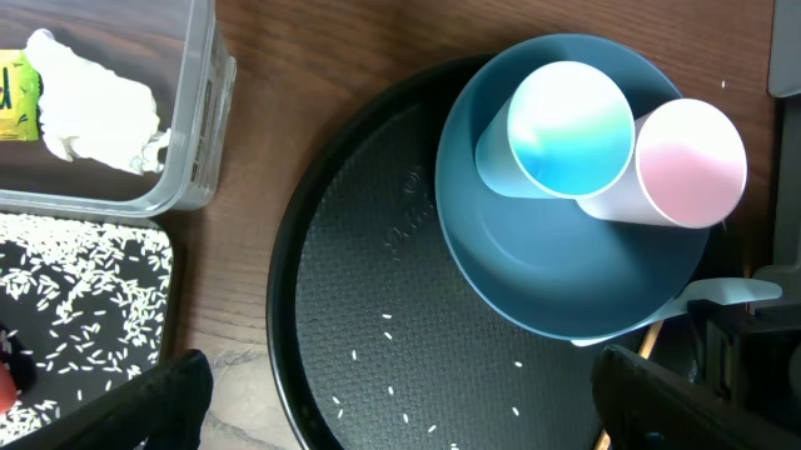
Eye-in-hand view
1. If the arms must not cross, with one working from the image's left and the other from its right, which object goes to the left arm, the white tissue or the light-blue cup located at [555, 148]?
The white tissue.
2. If the gripper moved sideways into the white tissue, which side of the gripper, left or right, would lead into the contact, as the camera sees it?
Left.
3. For someone standing behind the camera and looking the same way, is the pink cup located at [680, 186] to their right or left?
Right.
